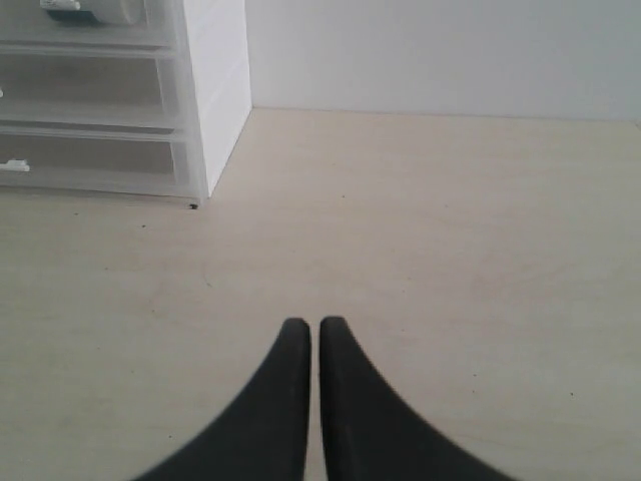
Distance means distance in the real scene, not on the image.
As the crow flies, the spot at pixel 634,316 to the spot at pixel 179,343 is 330mm.
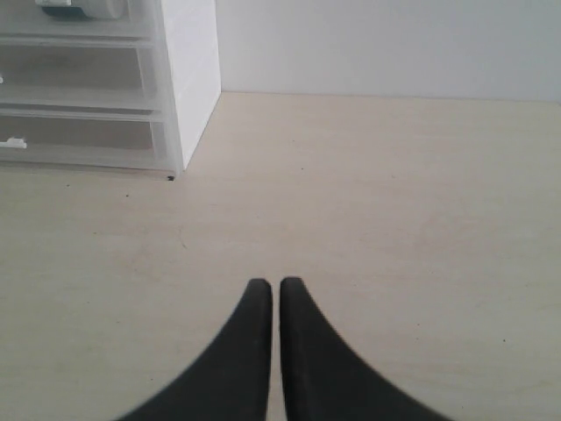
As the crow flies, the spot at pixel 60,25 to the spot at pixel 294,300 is 405mm.
